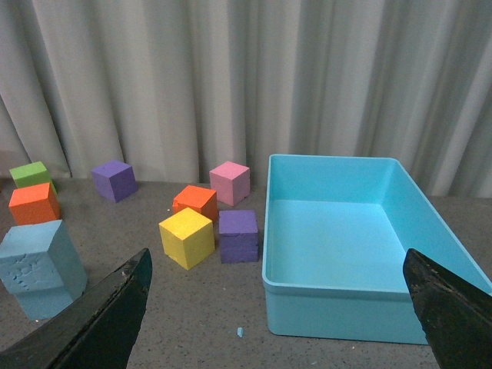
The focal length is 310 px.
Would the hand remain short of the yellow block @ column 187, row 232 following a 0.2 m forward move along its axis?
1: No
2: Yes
2

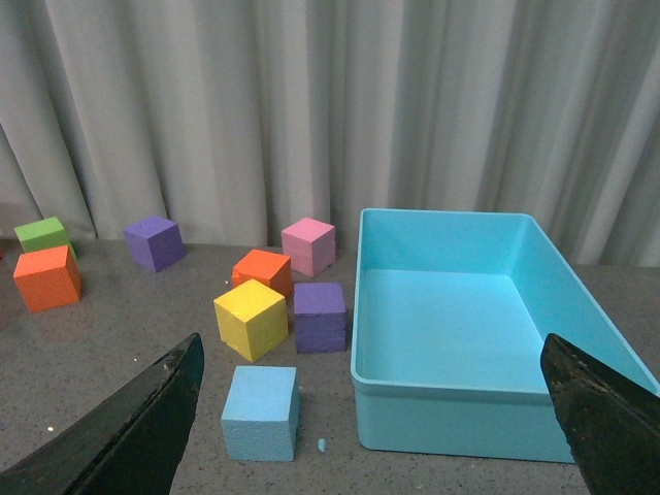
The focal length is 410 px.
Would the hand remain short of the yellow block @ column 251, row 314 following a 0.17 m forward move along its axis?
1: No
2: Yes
2

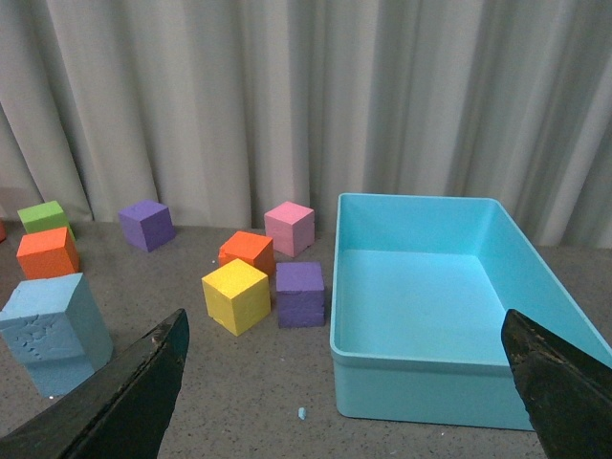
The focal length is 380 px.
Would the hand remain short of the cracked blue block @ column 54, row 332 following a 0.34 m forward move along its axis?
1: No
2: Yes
1

